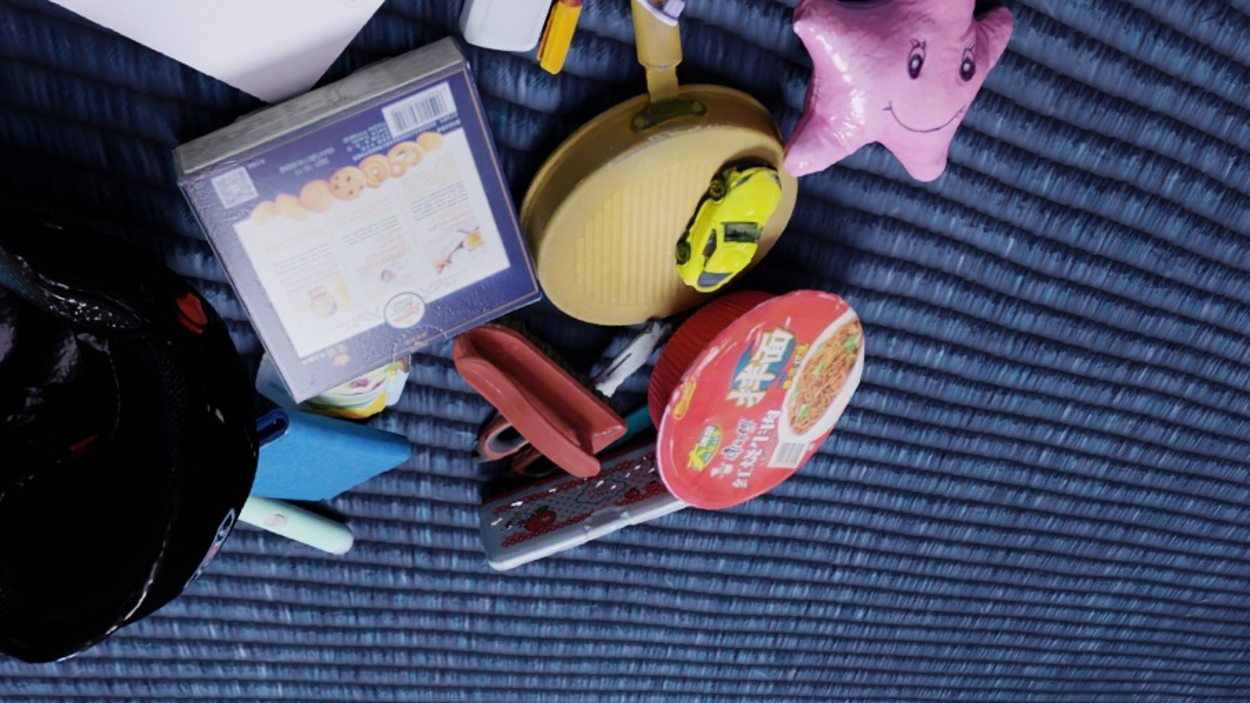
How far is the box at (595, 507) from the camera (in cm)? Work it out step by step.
Edges: (481, 540), (659, 478)
True span across the view: about 15.9 cm
Span in the image = sqrt((659 - 481)^2 + (540 - 478)^2) = 188 px
Focal length: about 1260 px
Depth = focal length * true span / span in the image = 1260 * 15.9 / 188 = 106.6 cm
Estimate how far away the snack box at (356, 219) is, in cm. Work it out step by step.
Edges: (228, 278), (501, 165)
True span across the view: about 18.4 cm
Span in the image = sqrt((501 - 228)^2 + (278 - 165)^2) = 295 px
Depth = focal length * true span / span in the image = 1260 * 18.4 / 295 = 78.6 cm
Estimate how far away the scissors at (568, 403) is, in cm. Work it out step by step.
Edges: (457, 339), (663, 339)
True span across the view: about 16.3 cm
Span in the image = 663 - 457 = 206 px
Depth = focal length * true span / span in the image = 1260 * 16.3 / 206 = 99.7 cm
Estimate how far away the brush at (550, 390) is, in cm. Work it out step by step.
Edges: (459, 334), (601, 451)
True span across the view: about 13.5 cm
Span in the image = sqrt((601 - 459)^2 + (451 - 334)^2) = 184 px
Depth = focal length * true span / span in the image = 1260 * 13.5 / 184 = 92.4 cm
